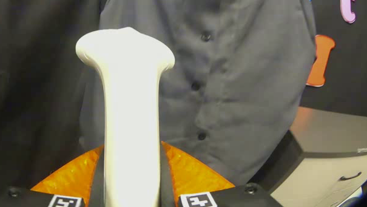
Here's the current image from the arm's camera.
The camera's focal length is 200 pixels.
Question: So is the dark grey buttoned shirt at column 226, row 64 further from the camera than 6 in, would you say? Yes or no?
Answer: Yes.

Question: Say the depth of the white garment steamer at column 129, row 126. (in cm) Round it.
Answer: 12 cm.

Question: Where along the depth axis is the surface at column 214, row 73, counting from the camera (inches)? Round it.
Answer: 14 in.

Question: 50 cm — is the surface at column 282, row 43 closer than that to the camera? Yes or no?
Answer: Yes.

